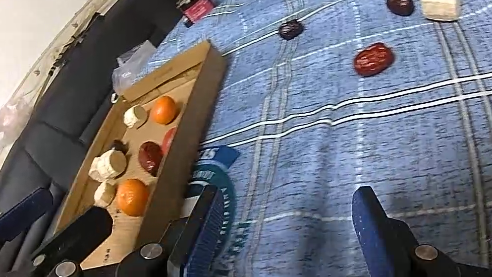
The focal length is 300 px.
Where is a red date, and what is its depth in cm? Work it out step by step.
Position in the image: (373, 59)
Opposite edges: (354, 70), (392, 50)
Size in pixels = √((392 − 354)² + (70 − 50)²) = 43 px
Real size ≈ 3.2 cm
Distance from the camera = focal length × real size / size in pixels = 300 × 3.2 / 43 = 22.3 cm
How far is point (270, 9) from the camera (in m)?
0.383
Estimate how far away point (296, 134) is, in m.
0.225
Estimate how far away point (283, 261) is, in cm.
16.2
